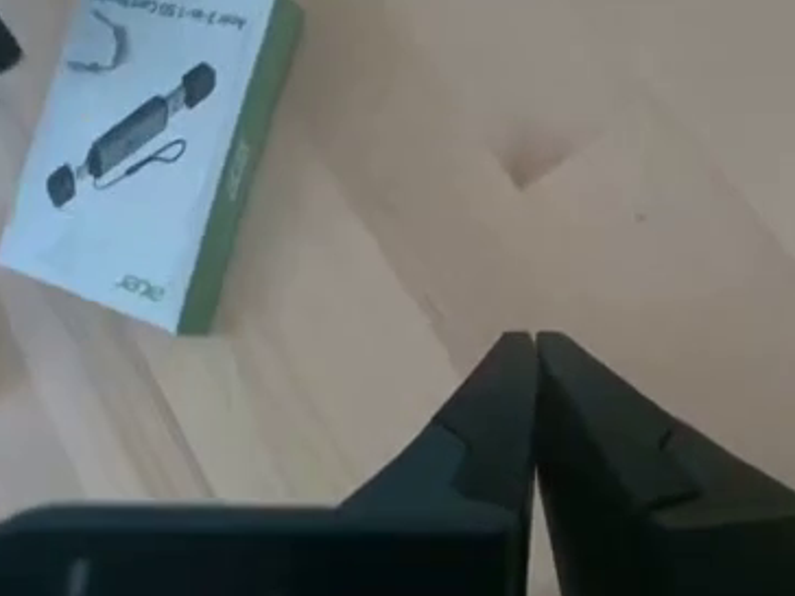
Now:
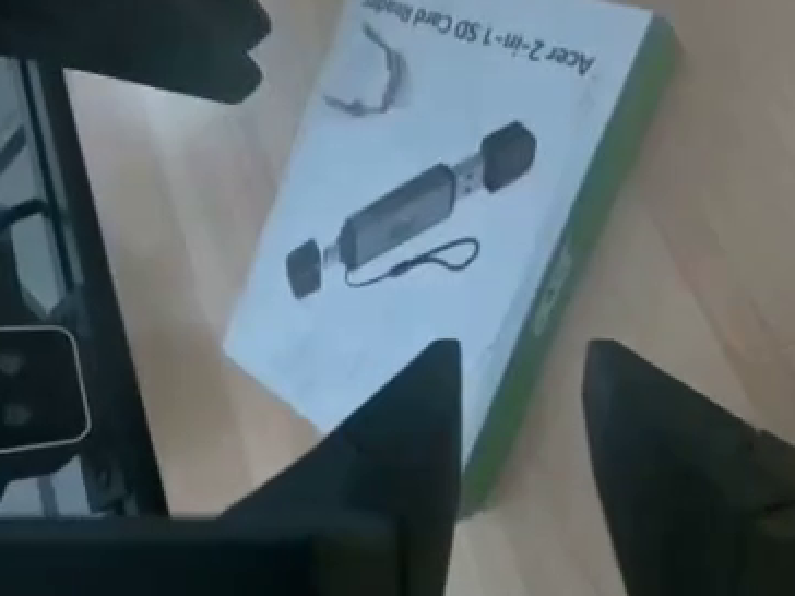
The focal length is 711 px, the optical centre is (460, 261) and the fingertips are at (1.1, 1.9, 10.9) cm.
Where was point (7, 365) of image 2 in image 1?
out of view
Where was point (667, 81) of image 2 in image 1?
[298, 31]
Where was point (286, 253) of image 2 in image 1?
[45, 177]
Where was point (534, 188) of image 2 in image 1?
[216, 102]
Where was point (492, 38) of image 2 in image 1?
[184, 12]
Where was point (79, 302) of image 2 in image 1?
out of view
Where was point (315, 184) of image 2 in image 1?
[64, 125]
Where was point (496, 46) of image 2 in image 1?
[187, 18]
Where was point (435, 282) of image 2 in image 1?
[157, 173]
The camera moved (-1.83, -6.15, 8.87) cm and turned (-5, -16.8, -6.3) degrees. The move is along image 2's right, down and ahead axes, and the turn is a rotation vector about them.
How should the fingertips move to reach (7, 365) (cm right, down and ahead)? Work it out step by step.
Match in image 1: out of view, so can't triangulate
Estimated depth: about 22.8 cm
Right of the camera: about -14.7 cm
Down from the camera: about 3.4 cm
Offset = (right, down, depth) - fingertips = (-14.7, 3.4, 22.8) - (1.1, 1.9, 10.9) = (-15.8, 1.5, 11.9) cm
Would the fingertips close on that exact spot? no
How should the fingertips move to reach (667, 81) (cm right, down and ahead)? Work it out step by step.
Match in image 1: (298, 31)
Lens distortion: small
Corrected for the turn = (298, 31) rotated by (5, 16.8, 6.3) degrees = (537, -40)
Parallax in x = 537 - 667 = -130 px
Pixels from centre = 537 - 460 = 77 px
Depth = (focal length * move right - pixels from centre * move ahead) / parallax = (711 * (-1.83) - 77 * 8.87) / (-130) = (-1301.13 - 682.99) / (-130) = -1984.12 / (-130) = 15.3 cm
Right of the camera = (x - centre x) * depth / focal length = (667 - 460) * 15.3 / 711 = 4.5 cm
Down from the camera = (y - centre y) * depth / focal length = (81 - 261) * 15.3 / 711 = -3.9 cm
Offset = (right, down, depth) - fingertips = (4.5, -3.9, 15.3) - (1.1, 1.9, 10.9) = (3.4, -5.8, 4.4) cm
Would the fingertips close on that exact spot? no
